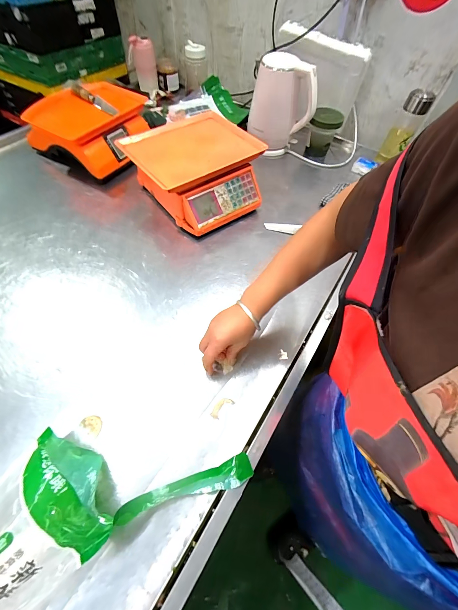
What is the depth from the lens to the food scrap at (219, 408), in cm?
43.3
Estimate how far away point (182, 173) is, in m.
0.607
